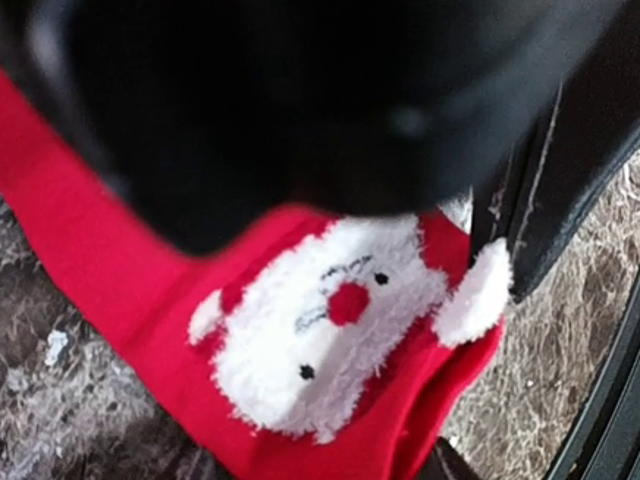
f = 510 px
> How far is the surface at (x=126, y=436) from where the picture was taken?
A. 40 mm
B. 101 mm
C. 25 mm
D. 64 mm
B
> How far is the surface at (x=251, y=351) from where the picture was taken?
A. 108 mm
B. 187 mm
A
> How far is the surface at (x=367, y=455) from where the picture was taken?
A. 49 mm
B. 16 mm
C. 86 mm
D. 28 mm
C
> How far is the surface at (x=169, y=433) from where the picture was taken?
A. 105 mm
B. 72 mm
A
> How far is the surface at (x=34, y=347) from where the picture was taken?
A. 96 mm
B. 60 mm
A
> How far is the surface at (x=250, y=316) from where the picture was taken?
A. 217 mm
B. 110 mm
B
